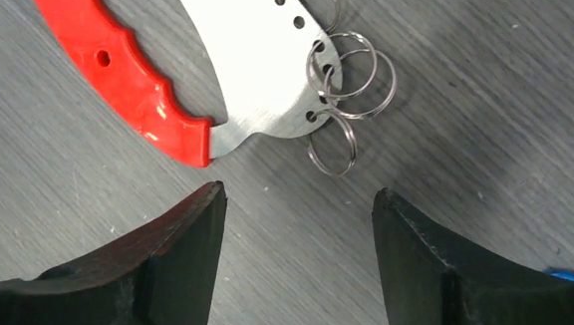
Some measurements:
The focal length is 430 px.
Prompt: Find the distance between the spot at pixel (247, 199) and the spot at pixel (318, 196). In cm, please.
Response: It's about 3.0 cm.

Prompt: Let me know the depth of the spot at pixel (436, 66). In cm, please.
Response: That's 13.2 cm.

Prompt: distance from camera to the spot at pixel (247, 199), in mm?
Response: Close to 174 mm.

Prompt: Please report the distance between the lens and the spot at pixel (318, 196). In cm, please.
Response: It's about 16.2 cm away.

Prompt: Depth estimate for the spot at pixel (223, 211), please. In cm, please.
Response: About 15.2 cm from the camera.

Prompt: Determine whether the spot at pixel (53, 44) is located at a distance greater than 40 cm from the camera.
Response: No.

